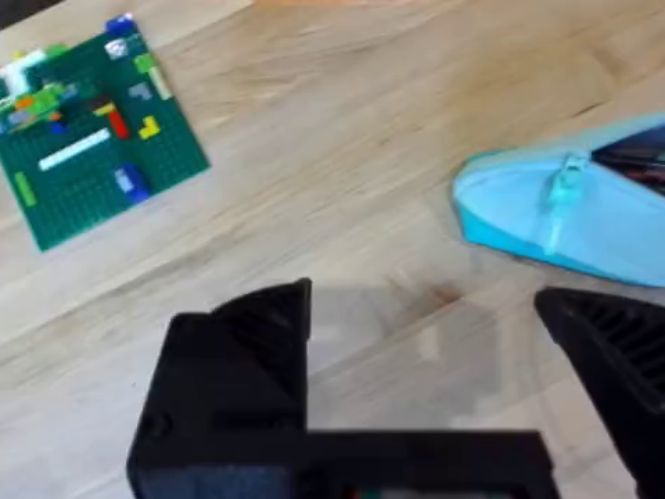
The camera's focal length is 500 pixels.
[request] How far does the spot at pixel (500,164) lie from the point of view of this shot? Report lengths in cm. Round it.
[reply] 36 centimeters
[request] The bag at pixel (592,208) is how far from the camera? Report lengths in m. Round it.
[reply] 0.35 meters
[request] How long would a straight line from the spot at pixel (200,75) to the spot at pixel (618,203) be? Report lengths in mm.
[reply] 347 millimeters
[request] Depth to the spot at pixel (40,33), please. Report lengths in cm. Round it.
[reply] 45 centimeters
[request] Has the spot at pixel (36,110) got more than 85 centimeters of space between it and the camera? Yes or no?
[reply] No
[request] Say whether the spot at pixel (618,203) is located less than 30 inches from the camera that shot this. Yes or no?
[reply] Yes
